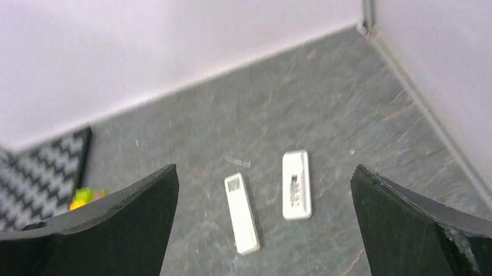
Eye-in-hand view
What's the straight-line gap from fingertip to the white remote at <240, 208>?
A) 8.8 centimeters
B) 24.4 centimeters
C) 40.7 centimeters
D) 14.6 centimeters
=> C
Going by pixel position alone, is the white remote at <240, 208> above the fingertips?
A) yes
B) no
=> B
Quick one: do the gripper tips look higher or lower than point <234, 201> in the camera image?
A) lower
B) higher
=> B
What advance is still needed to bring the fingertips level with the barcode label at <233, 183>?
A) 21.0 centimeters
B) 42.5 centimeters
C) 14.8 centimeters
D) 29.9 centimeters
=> A
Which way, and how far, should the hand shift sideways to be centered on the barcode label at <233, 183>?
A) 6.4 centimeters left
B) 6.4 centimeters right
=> A
